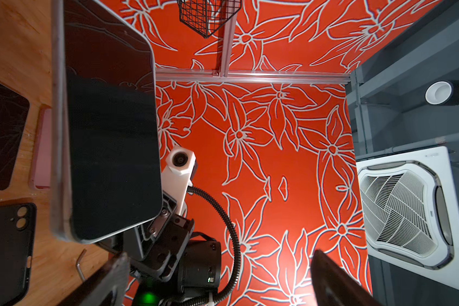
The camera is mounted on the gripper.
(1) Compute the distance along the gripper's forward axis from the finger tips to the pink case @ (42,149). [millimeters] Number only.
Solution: 260
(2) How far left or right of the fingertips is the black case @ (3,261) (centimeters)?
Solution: 33.1 to the left
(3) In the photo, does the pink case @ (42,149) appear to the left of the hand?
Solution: yep
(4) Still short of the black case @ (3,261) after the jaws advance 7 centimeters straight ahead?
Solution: yep
